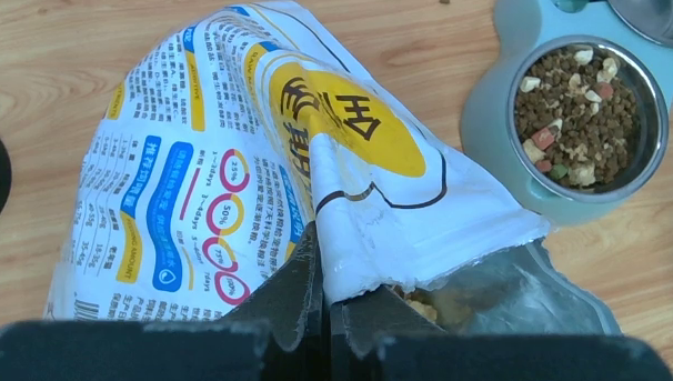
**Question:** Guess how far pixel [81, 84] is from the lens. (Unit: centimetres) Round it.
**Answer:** 39

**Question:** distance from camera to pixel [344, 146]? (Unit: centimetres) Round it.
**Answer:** 14

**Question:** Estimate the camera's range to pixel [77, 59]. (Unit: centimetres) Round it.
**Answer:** 39

